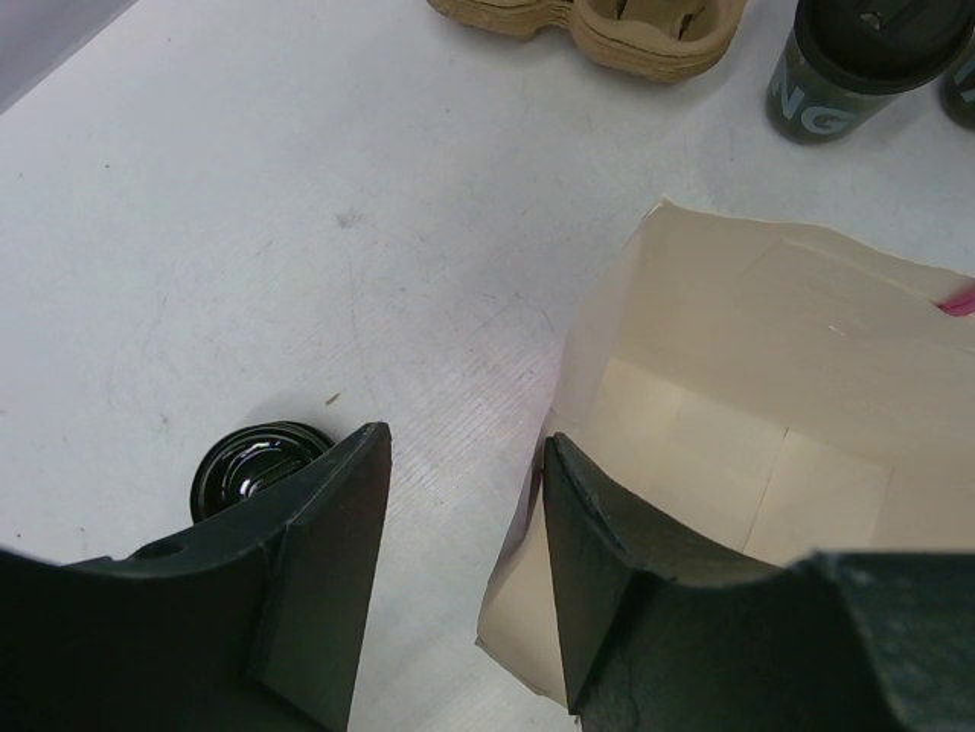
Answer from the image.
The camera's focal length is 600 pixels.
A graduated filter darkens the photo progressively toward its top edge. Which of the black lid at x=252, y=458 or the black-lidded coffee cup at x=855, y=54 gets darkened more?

the black-lidded coffee cup

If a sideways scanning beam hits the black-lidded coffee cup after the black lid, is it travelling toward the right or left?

right

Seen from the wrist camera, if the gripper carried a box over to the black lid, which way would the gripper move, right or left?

left

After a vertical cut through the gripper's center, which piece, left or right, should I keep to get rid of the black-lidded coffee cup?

left

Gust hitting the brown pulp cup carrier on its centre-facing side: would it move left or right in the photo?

right

